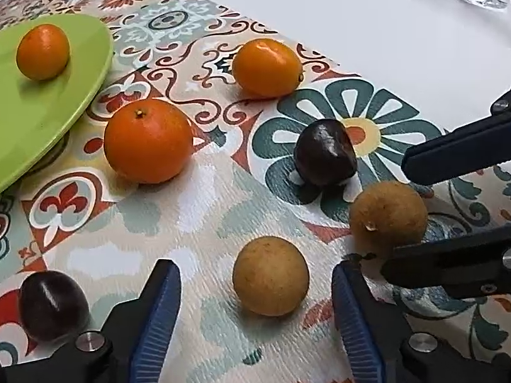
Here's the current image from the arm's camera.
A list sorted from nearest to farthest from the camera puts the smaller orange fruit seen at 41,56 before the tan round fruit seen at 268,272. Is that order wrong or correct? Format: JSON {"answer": "wrong"}
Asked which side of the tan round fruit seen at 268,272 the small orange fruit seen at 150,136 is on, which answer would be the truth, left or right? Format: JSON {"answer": "left"}
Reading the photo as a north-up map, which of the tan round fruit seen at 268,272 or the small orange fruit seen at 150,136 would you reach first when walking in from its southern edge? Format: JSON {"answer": "the tan round fruit"}
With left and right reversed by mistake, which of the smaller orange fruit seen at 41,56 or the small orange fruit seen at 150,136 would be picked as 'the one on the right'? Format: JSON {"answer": "the smaller orange fruit"}
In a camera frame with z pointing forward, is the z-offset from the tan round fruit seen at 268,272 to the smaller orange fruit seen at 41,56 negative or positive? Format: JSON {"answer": "positive"}
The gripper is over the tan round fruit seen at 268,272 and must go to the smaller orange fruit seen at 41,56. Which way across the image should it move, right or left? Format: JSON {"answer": "left"}
